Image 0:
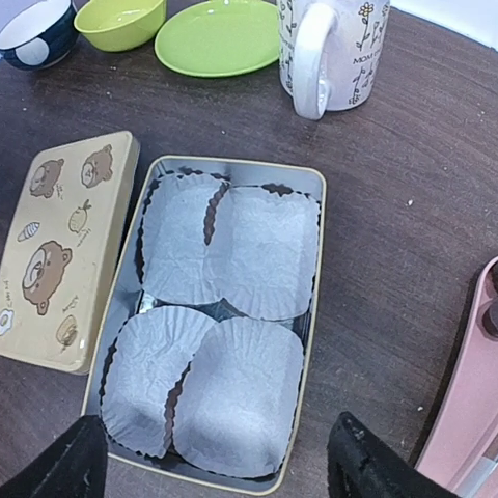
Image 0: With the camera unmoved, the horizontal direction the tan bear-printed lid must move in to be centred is right.
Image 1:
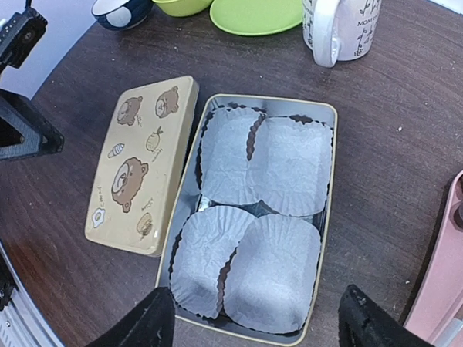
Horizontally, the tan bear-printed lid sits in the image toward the left.
